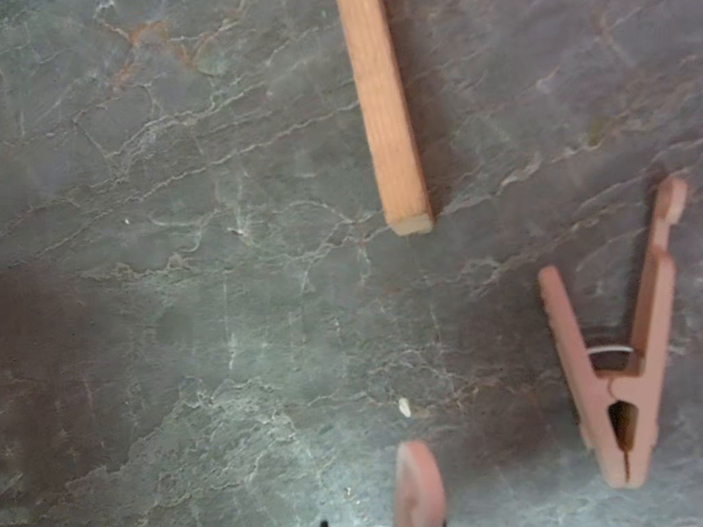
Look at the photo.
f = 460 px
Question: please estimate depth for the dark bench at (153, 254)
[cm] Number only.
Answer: 18

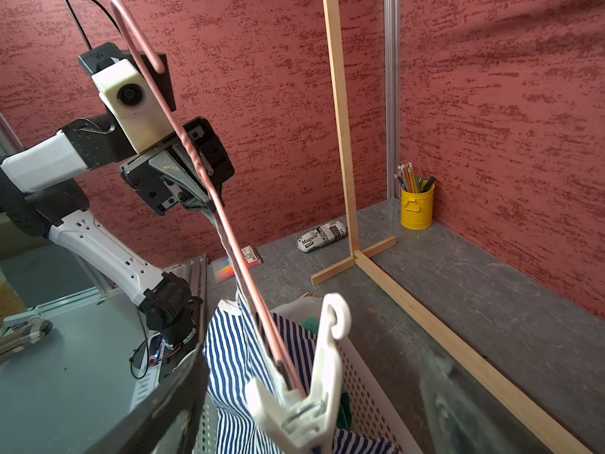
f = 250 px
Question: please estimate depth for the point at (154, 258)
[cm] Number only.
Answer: 83

